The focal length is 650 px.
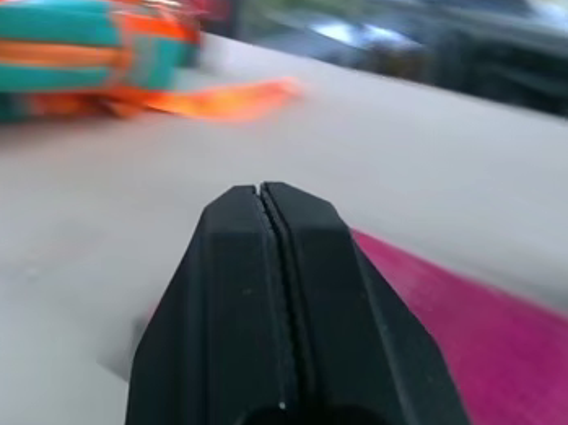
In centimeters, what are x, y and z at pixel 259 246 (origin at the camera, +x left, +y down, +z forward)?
(0.3, 0.4, 7.4)

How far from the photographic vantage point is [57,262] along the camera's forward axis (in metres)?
0.358

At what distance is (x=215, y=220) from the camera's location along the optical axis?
8.0cm

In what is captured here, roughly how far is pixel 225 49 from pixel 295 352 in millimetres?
760

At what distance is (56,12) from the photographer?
43.8 centimetres

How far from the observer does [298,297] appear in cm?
6.9

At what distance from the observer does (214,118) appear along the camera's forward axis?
1.919ft

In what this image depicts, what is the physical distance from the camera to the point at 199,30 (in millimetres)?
666

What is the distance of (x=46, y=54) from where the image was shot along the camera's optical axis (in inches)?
17.38

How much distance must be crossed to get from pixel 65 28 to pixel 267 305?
0.434 meters

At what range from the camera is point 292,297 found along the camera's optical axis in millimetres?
69

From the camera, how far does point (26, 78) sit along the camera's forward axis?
438 mm

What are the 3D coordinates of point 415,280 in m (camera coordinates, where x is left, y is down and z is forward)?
(-0.071, 0.037, 0.368)

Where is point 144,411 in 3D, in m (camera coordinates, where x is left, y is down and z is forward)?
(0.014, 0.020, 0.064)

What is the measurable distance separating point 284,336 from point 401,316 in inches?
0.52
